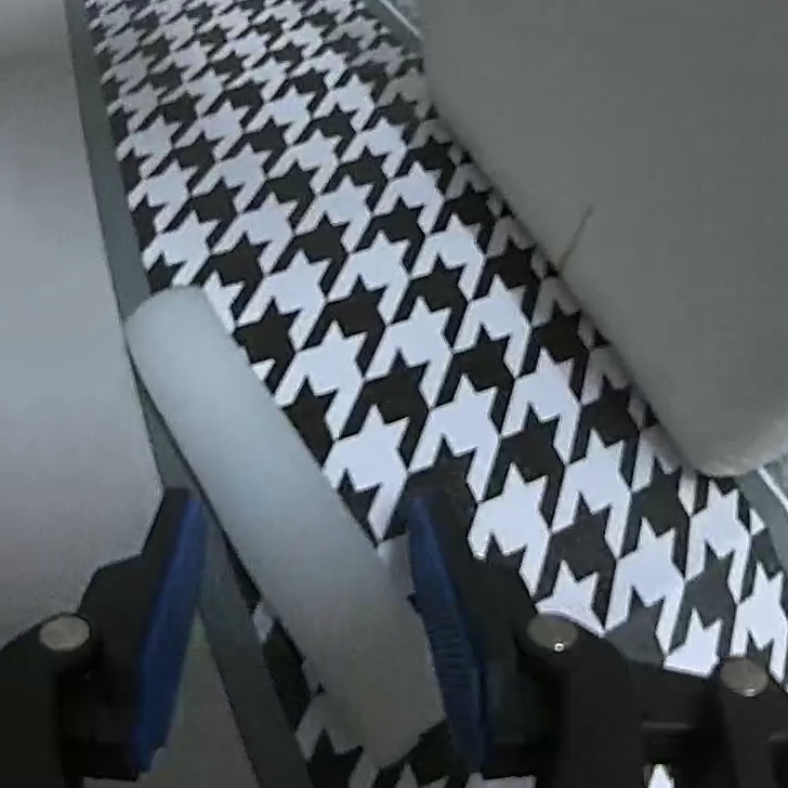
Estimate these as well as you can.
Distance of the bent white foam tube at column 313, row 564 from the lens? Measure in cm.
Looks like 11.8 cm.

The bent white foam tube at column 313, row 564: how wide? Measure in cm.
Just about 2.2 cm.

